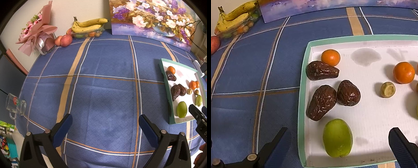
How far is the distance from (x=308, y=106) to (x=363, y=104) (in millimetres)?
88

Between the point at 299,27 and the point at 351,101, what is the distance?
0.28 meters

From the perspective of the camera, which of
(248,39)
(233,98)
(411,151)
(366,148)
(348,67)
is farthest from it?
(248,39)

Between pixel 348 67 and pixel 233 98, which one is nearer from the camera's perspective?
pixel 348 67

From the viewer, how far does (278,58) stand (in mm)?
319

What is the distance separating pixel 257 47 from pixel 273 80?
152 millimetres

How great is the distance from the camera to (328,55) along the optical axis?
9.66 inches

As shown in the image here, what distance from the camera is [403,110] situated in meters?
0.18

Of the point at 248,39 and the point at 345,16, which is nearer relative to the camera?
the point at 345,16

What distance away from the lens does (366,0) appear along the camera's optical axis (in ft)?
1.21

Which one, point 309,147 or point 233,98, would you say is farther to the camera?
point 233,98

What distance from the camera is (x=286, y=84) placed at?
0.883 ft

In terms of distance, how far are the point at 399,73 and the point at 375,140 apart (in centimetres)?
11.7

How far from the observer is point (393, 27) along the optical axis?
29.8 cm

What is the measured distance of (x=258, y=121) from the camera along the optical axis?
0.783ft

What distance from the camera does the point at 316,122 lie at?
0.687 ft

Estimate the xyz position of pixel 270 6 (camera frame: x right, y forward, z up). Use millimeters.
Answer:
(-167, 414, 272)

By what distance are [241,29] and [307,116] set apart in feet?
1.51

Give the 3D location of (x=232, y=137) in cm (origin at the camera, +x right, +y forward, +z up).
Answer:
(-17.6, 23.3, -10.3)

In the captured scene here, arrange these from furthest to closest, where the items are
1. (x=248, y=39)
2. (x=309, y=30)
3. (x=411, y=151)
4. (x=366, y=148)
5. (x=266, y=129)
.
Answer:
(x=248, y=39) > (x=309, y=30) > (x=266, y=129) > (x=366, y=148) > (x=411, y=151)

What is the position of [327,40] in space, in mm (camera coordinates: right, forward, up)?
(24, 271, 90)

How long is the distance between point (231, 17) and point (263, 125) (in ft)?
1.58

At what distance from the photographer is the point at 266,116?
24.0 centimetres
